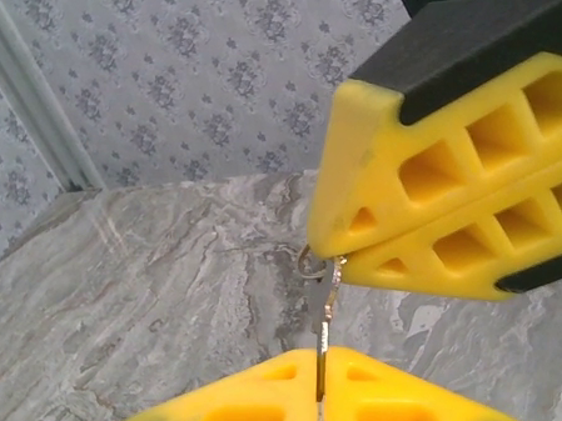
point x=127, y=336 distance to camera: 43.9 cm.
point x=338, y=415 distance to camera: 6.7 cm.
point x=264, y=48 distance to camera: 55.4 cm.
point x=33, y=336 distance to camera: 46.9 cm.
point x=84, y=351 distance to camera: 43.8 cm.
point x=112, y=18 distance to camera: 58.6 cm.
